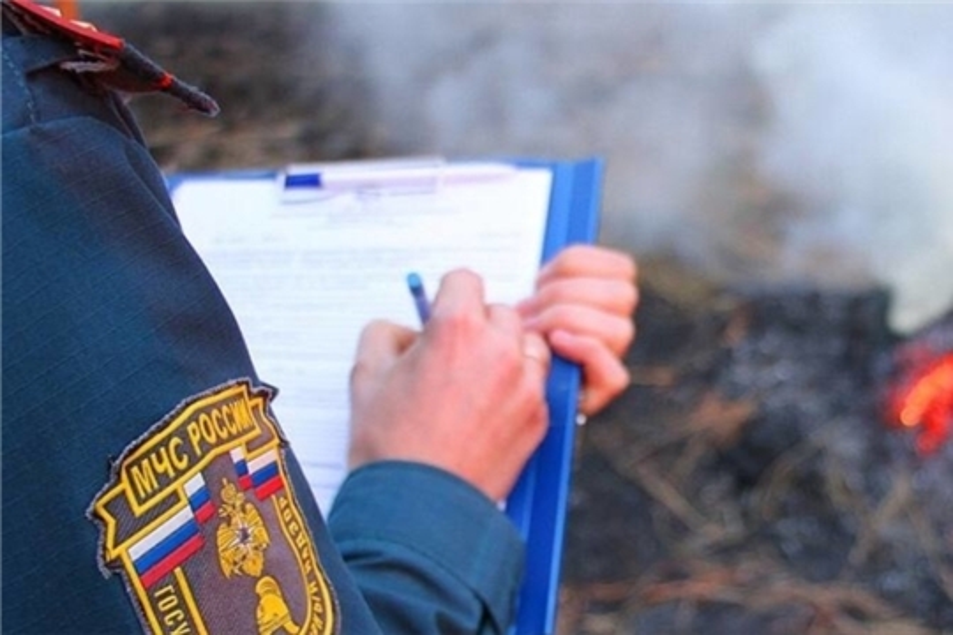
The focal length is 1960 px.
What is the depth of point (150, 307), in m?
0.739
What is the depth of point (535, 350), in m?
1.023
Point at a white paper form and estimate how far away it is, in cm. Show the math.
Pixel: (350, 279)
Endpoints: (240, 325), (547, 194)
Size in pixels = √((547 − 240)² + (325 − 194)²) = 334 px
True size ≈ 18.5 cm
Distance from the camera = focal length × true size / size in pixels = 1960 × 18.5 / 334 = 108.6 cm
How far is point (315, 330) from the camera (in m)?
1.058
